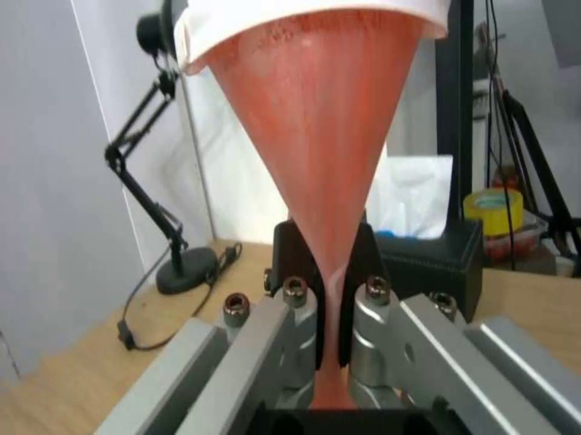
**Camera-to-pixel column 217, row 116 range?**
Measured from the camera, pixel column 217, row 116 is 762 millimetres away.

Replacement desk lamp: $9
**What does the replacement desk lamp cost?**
The replacement desk lamp costs $9.

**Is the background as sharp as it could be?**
No, the background looks somewhat soft and blurry.

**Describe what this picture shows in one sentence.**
A metal gripper is around the narrow end of a reddish, cone-shaped object with a white rim, above a wooden table with a black desk lamp and other items behind it.

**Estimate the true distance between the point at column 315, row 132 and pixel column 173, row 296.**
The real-world distance between the point at column 315, row 132 and pixel column 173, row 296 is approximately 629 millimetres.

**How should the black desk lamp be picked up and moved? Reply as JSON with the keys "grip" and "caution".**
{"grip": "hold it by the round base or the lower arm", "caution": "keep the cable from snagging and don't let the jointed arm swing"}

